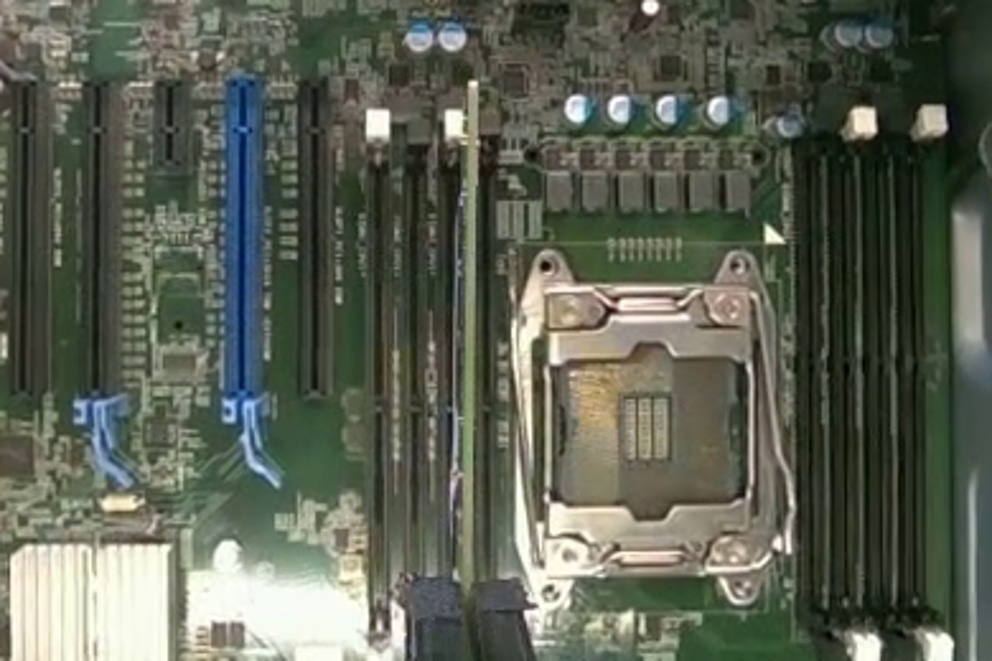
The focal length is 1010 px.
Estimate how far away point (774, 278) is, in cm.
29.6
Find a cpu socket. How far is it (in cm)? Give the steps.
Position in the image: (647, 385)
Opposite edges: (653, 286), (653, 575)
Span in pixels = 575 - 286 = 289 px
Real span ≈ 8.4 cm
Distance from the camera = focal length * real span / span in pixels = 1010 * 8.4 / 289 = 29.4 cm
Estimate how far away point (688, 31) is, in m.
0.298
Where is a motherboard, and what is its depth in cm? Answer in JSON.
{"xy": [311, 275], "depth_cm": 29.0}
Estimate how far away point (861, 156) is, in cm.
29.4
